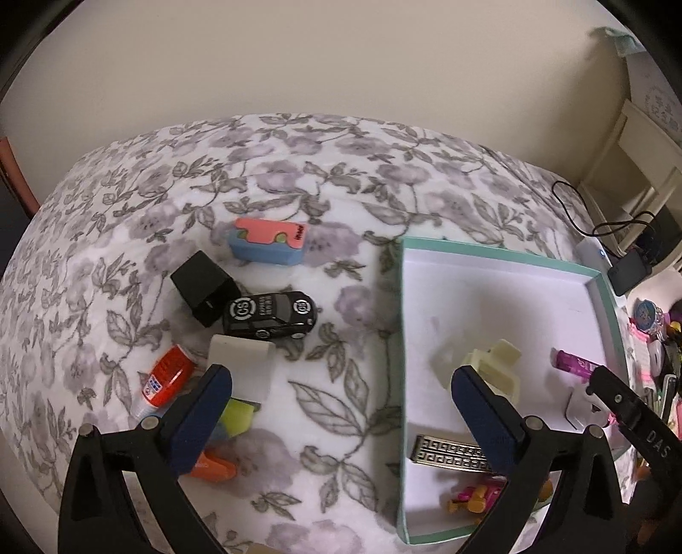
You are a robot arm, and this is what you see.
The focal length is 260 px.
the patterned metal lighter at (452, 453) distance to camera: 142 mm
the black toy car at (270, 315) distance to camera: 178 mm
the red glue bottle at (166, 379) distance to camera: 156 mm
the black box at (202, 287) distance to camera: 182 mm
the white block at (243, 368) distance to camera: 157 mm
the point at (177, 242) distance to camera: 238 mm
